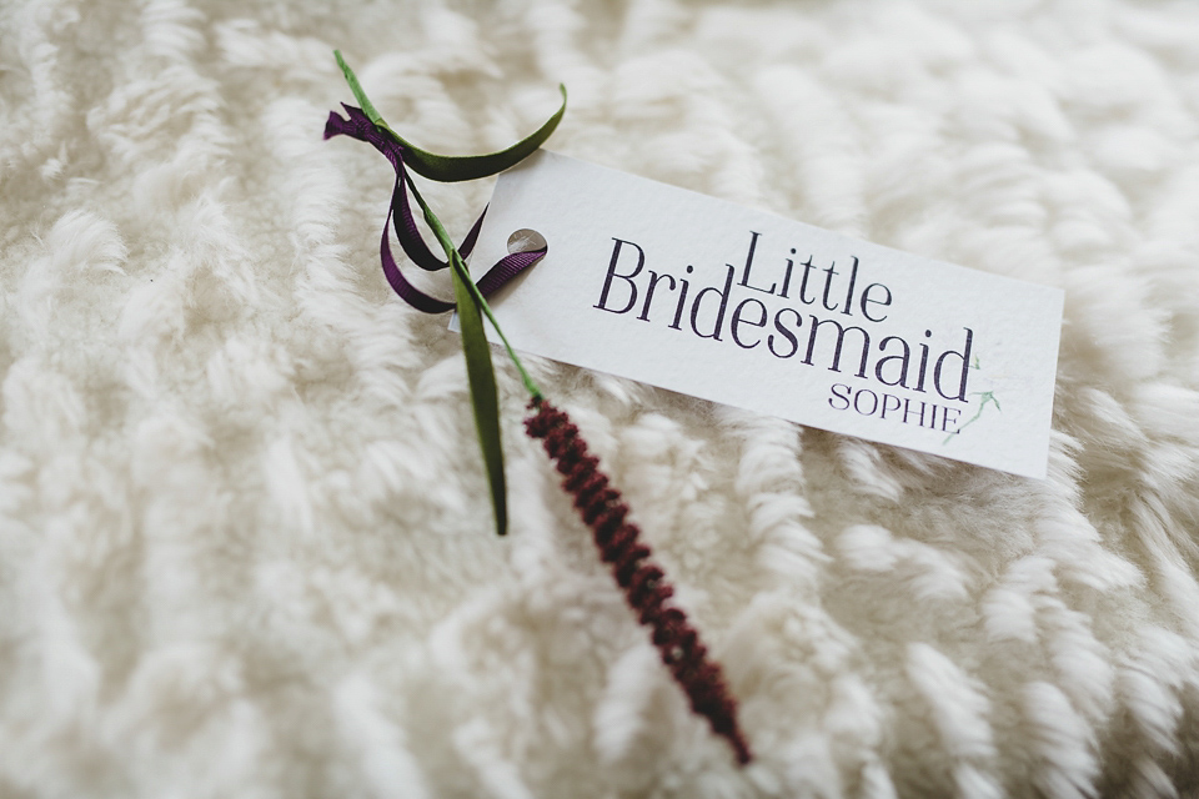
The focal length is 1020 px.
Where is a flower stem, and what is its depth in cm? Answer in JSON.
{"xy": [471, 286], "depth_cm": 14.7}
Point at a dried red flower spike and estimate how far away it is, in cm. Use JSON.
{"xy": [637, 572], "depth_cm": 13.5}
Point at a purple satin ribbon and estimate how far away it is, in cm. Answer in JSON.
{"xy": [410, 226], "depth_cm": 15.1}
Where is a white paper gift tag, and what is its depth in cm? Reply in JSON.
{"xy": [777, 316], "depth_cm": 15.6}
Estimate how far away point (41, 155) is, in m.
0.158
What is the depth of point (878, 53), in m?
0.189
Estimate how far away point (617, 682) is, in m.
0.134
